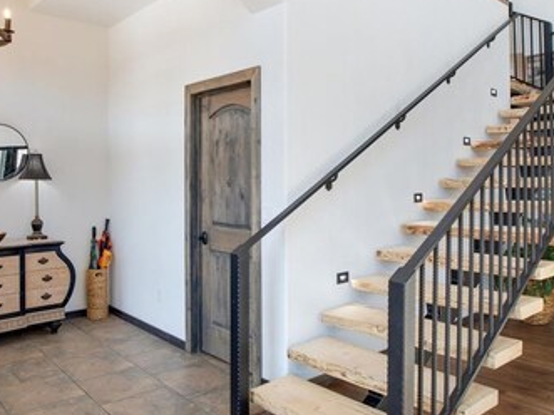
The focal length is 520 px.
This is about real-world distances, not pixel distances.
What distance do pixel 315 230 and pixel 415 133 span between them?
139 centimetres

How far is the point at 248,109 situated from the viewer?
3680 mm

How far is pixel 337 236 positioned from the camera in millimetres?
3465

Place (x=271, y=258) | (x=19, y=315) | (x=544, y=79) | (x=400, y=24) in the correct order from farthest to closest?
(x=544, y=79) → (x=19, y=315) → (x=400, y=24) → (x=271, y=258)

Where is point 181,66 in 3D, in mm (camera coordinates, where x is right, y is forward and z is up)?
(-777, 4207, 1169)

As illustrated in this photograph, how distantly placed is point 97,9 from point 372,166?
10.2 feet

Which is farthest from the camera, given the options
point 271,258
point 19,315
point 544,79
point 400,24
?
point 544,79

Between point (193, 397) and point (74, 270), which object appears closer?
point (193, 397)

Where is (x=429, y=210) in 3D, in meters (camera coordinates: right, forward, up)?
(1.25, 4.17, -0.01)

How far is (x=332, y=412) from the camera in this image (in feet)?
8.67

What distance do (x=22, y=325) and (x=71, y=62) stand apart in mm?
2585

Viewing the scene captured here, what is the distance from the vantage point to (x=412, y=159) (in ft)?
13.4

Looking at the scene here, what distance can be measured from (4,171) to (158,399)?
2.85 metres

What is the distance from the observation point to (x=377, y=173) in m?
3.75

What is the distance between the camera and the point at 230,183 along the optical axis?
12.7 feet

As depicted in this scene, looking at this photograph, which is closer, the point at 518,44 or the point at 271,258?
the point at 271,258

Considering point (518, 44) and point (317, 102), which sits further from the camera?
point (518, 44)

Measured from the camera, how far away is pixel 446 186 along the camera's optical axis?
4.34 m

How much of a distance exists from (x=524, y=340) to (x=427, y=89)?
7.42 feet

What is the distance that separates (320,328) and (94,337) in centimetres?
233

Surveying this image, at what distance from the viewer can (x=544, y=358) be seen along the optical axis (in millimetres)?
3910

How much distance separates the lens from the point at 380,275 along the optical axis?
371 centimetres

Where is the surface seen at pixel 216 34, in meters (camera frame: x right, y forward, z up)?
(-0.44, 3.77, 1.29)
